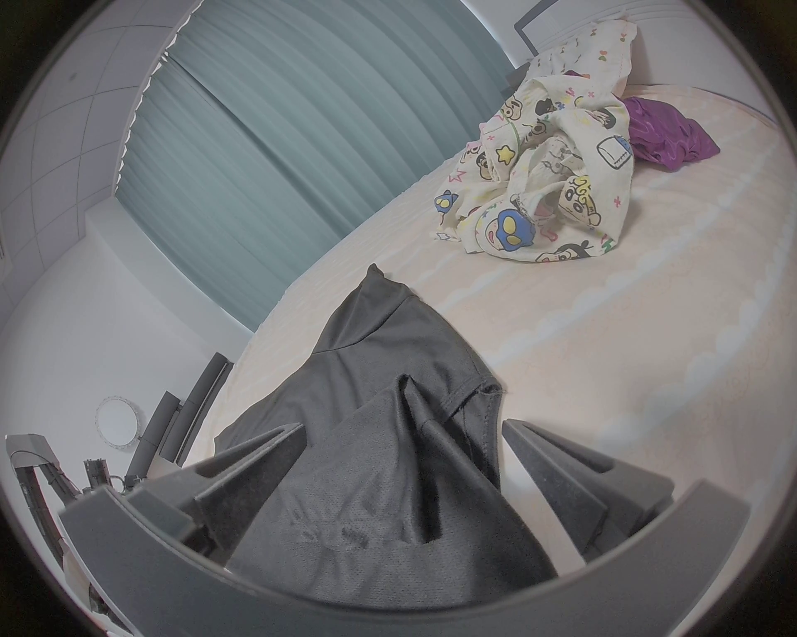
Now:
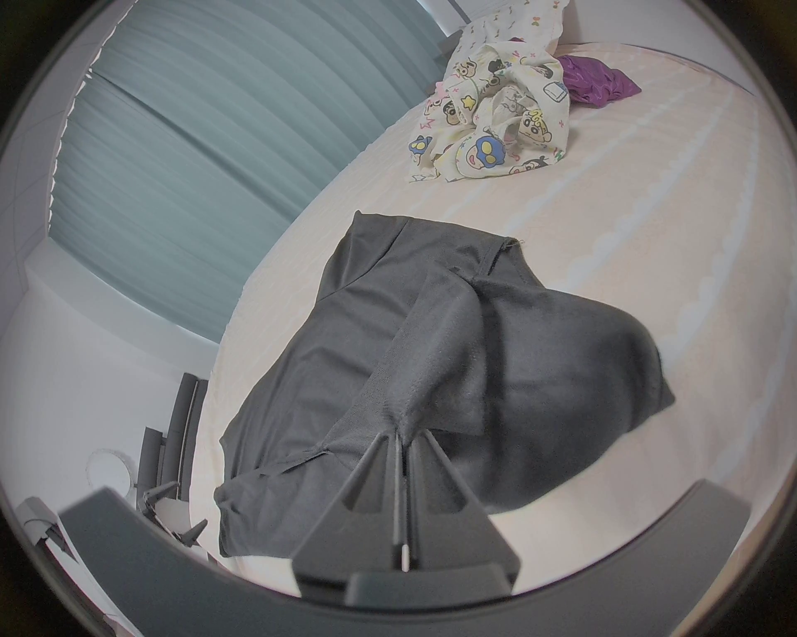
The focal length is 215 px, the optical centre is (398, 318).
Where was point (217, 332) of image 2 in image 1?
[255, 323]
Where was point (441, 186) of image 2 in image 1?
[459, 256]
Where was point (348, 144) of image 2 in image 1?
[406, 170]
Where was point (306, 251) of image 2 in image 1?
[334, 282]
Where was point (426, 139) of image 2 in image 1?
[452, 197]
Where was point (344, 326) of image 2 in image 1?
[321, 394]
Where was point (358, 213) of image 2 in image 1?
[372, 267]
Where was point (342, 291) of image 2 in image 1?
[333, 352]
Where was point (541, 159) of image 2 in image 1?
[582, 247]
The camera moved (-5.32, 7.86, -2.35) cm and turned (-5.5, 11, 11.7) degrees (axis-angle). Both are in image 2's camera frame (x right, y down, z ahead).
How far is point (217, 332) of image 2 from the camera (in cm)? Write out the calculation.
Same point in image 1: (255, 323)
Lens distortion: too large to triangulate
Depth by eye: about 192.6 cm
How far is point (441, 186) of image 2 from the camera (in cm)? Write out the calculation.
Same point in image 1: (459, 256)
Lens distortion: too large to triangulate
Depth by eye: about 27.0 cm
